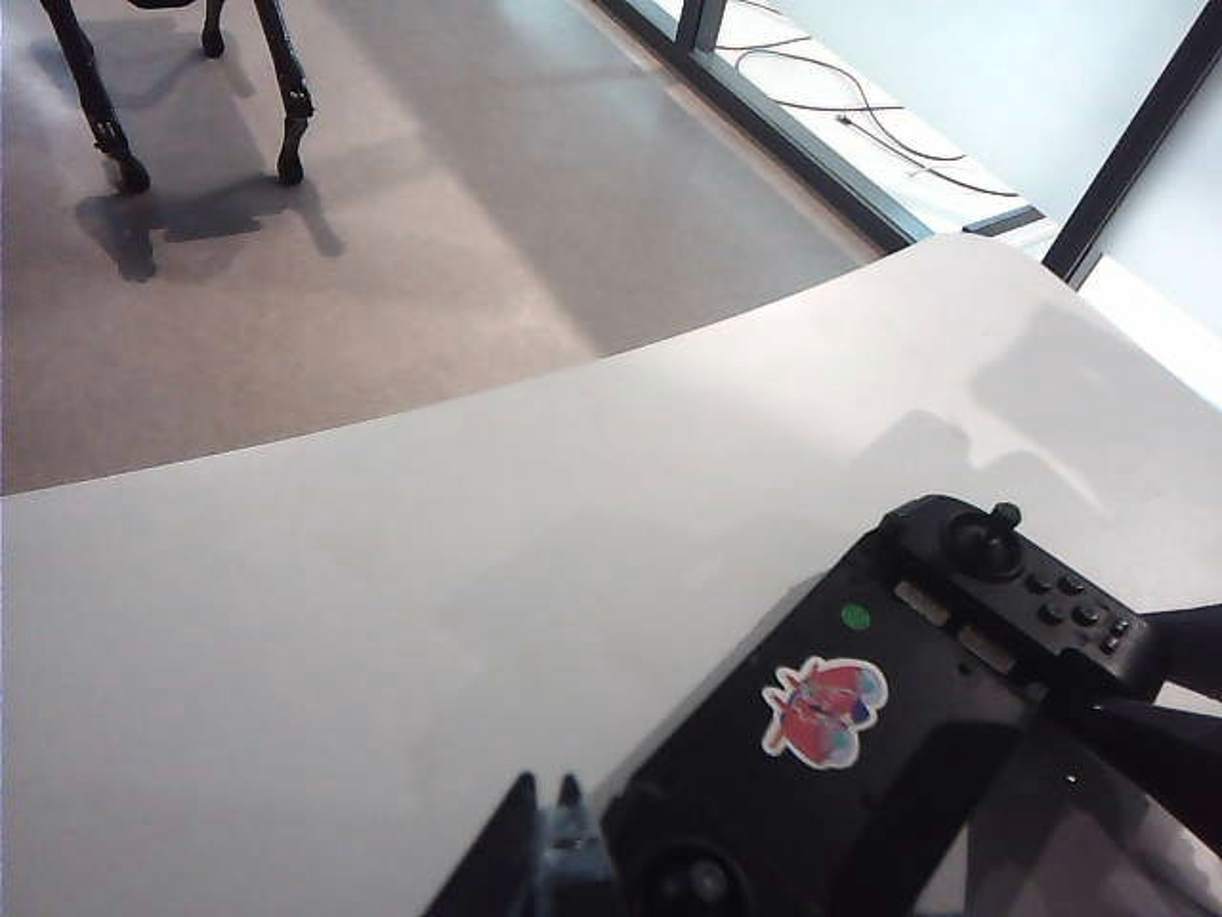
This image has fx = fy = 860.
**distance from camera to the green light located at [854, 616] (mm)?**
From the lens, the green light located at [854, 616] is about 306 mm away.

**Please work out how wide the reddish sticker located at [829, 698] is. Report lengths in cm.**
Measured across, the reddish sticker located at [829, 698] comes to 3.6 cm.

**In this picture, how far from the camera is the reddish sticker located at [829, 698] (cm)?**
The reddish sticker located at [829, 698] has a depth from the camera of 28.3 cm.

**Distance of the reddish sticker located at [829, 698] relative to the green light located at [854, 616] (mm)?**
The direct distance between the green light located at [854, 616] and the reddish sticker located at [829, 698] works out to 35 mm.

